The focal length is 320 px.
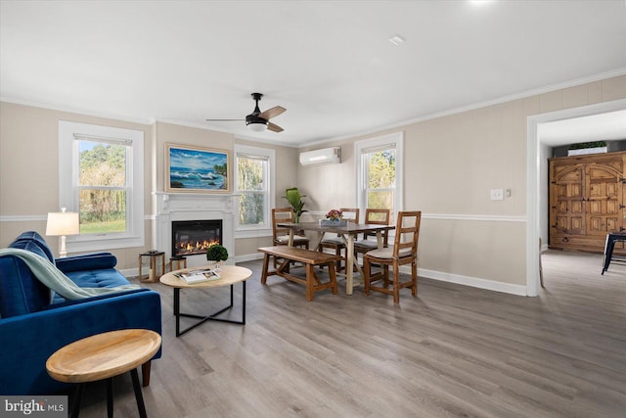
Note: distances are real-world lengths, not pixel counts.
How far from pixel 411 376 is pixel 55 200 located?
480cm

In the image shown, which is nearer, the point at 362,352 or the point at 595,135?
the point at 362,352

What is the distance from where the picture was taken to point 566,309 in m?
3.35

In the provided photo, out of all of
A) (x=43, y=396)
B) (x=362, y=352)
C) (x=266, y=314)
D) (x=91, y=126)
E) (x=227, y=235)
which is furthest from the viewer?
(x=227, y=235)

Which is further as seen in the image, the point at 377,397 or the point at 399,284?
the point at 399,284

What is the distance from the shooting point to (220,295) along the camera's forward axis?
3838 mm

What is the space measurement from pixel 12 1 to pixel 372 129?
15.0 feet

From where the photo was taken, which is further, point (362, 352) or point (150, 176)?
point (150, 176)

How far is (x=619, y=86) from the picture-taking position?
3.19 meters

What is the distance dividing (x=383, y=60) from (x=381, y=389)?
8.80ft

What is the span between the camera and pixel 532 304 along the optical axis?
11.5ft

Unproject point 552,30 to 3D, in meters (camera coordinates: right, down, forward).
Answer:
(1.84, -1.37, 2.45)

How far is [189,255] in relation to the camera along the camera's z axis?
511 centimetres

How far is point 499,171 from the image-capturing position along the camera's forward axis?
4055mm

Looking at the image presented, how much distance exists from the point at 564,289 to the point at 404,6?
4.14m

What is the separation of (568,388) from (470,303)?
5.31 ft

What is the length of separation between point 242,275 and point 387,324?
55.6 inches

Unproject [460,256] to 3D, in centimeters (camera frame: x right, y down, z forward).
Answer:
(206, 67, 445)

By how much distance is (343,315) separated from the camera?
10.4ft

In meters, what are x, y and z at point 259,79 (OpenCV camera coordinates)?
(-0.57, -1.38, 3.41)

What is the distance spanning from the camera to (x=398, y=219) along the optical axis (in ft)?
11.6

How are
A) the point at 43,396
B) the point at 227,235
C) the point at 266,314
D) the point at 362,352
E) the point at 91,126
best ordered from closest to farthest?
the point at 43,396 < the point at 362,352 < the point at 266,314 < the point at 91,126 < the point at 227,235

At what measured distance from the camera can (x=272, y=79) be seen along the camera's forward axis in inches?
134
